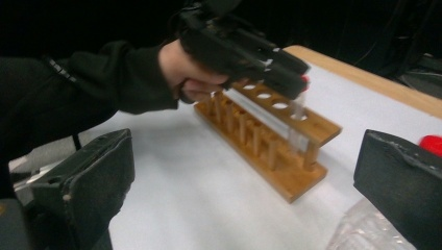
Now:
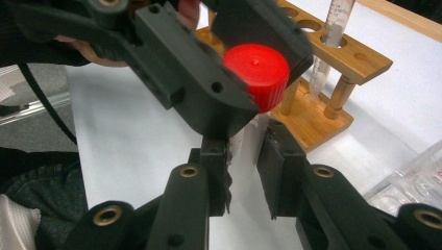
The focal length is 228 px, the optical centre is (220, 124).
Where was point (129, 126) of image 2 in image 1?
[146, 189]
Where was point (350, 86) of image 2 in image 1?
[316, 147]
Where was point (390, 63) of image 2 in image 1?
[340, 129]
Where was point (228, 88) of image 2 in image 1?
moved
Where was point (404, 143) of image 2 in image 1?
hidden
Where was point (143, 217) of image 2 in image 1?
on the gripper
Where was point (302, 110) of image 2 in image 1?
[286, 166]
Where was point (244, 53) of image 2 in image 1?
moved
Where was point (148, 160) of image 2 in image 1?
[163, 218]
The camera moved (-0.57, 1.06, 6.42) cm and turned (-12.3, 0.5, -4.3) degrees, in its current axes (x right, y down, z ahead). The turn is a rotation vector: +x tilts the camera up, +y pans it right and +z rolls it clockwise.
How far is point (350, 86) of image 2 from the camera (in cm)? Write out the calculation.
Match in image 1: (316, 147)
Lens distortion: small
With the camera's turn undone = (316, 147) rotated by (12.3, -0.5, 4.3) degrees = (313, 105)
Shift in x = 313 - 350 = -37 px
Pixels from centre = 313 - 220 = 93 px
Depth = (focal length * move right - pixels from centre * move ahead) / shift = (228 * (-0.57) - 93 * 6.42) / (-37) = (-129.96 - 597.06) / (-37) = -727.02 / (-37) = 19.6 cm
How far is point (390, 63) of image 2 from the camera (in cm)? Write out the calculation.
Match in image 1: (340, 129)
Lens distortion: small
With the camera's turn undone = (340, 129) rotated by (12.3, -0.5, 4.3) degrees = (340, 89)
Shift in x = 340 - 390 = -50 px
Pixels from centre = 340 - 220 = 120 px
Depth = (focal length * move right - pixels from centre * move ahead) / shift = (228 * (-0.57) - 120 * 6.42) / (-50) = (-129.96 - 770.4) / (-50) = -900.36 / (-50) = 18.0 cm
